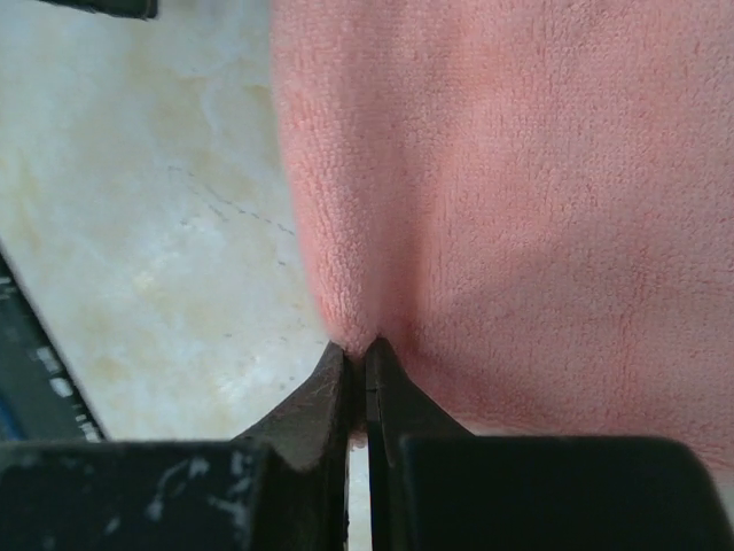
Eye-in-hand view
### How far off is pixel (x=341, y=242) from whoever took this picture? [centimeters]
13.2 centimeters

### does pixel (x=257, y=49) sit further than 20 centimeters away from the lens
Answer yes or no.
no

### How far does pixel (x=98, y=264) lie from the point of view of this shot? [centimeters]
22.7 centimeters

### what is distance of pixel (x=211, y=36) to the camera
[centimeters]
17.3 centimeters

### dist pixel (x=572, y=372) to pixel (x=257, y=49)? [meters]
0.141 meters

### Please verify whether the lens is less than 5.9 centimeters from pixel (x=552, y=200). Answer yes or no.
no

